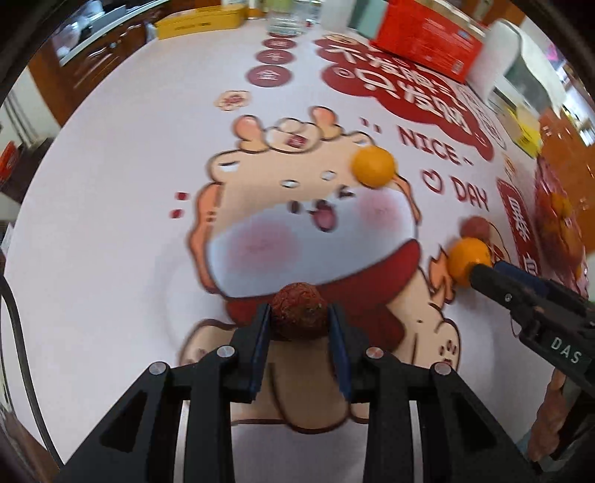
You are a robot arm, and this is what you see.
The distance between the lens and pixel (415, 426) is 11.3 centimetres.
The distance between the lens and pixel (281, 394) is 11.5 centimetres.
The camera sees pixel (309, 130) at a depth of 18.1 centimetres.
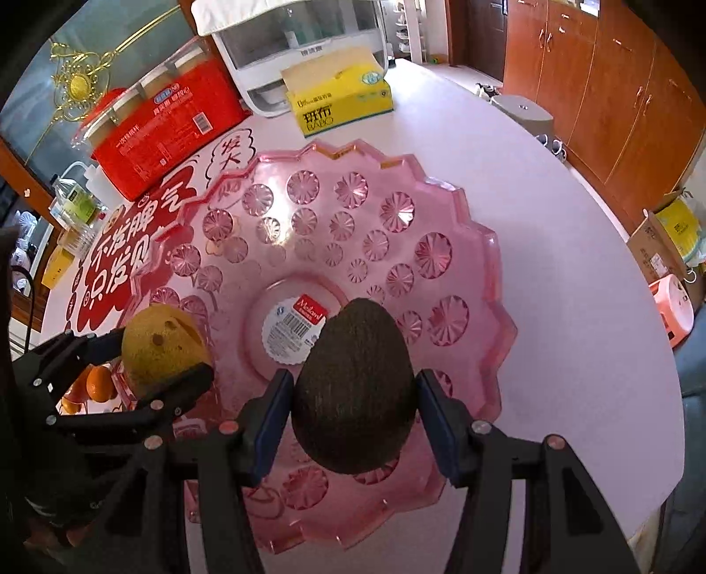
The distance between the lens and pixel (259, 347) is 20.0 centimetres.
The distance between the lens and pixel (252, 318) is 21.2 centimetres.
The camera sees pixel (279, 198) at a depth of 20.9 centimetres.
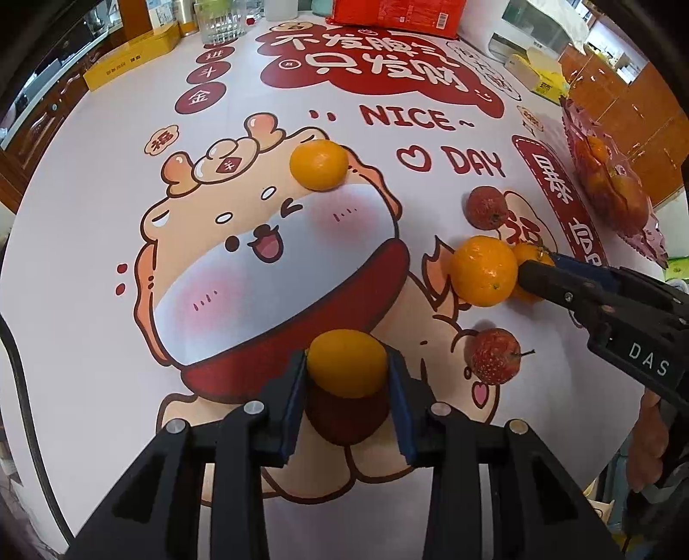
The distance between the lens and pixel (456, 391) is 13.2 centimetres.
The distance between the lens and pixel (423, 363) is 13.5 centimetres.
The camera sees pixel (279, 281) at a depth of 13.8 centimetres.
